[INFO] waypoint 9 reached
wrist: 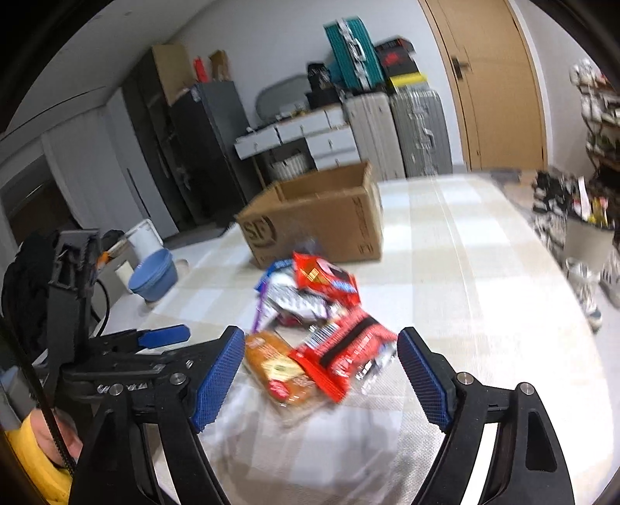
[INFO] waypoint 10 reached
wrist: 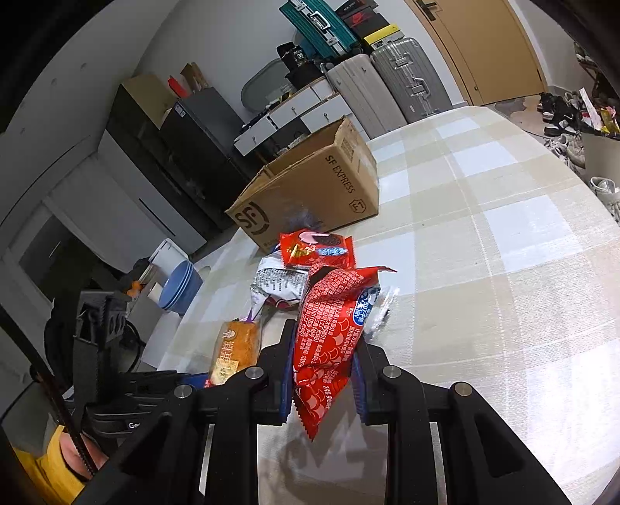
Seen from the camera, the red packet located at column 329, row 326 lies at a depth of 98 mm.
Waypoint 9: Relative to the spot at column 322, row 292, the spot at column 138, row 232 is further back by 589 mm.
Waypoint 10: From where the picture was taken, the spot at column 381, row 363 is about 83 mm away.
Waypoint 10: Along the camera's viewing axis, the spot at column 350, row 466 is 115 mm out.
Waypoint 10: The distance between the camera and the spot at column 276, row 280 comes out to 226 mm.
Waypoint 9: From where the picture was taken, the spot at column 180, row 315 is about 381 mm away.
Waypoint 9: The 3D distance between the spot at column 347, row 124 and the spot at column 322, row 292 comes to 1687 mm.
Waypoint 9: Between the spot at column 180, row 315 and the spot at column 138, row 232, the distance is 778 mm.
